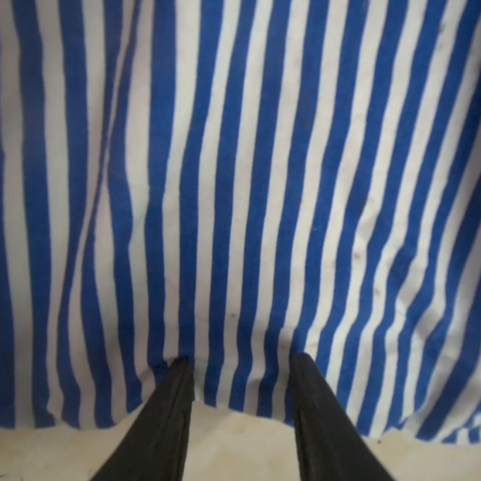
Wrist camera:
1. What is the depth gap between the gripper fingertips and the striped cloth seen at [236, 164], along the approach direction only? Reply in plain English.
Moving straight along its axis, the tool tip reaches the level of the striped cloth seen at [236, 164] after 0.010 m.
2. In the wrist view, how should the gripper be shifted to sit in line with the striped cloth seen at [236, 164]? Reply in plain English.
To center the striped cloth seen at [236, 164] on the tool axis, the gripper moves 0.000 m to the left and 0.064 m up.
